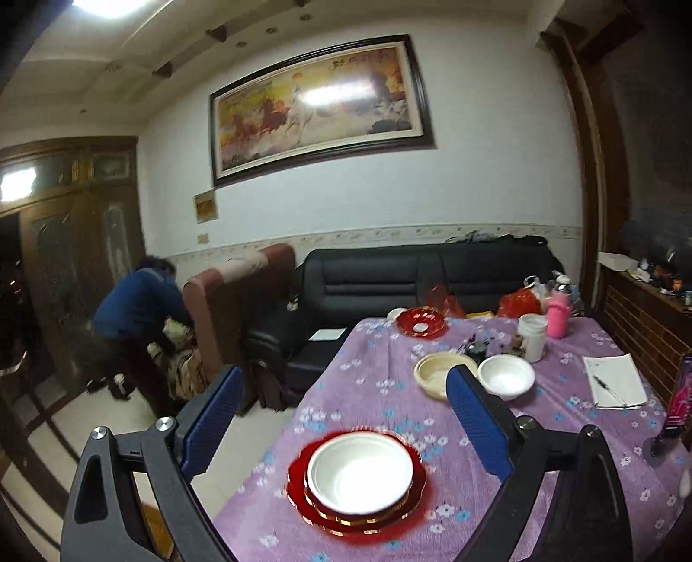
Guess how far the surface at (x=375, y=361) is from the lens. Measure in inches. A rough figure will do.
27 in.
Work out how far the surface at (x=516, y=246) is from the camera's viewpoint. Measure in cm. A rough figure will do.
147 cm.
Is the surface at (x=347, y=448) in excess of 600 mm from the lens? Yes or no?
No.
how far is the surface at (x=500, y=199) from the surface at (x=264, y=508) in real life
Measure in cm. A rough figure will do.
202 cm.
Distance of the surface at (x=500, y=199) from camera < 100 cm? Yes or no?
No.
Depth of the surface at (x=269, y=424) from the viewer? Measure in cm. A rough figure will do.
143 cm.
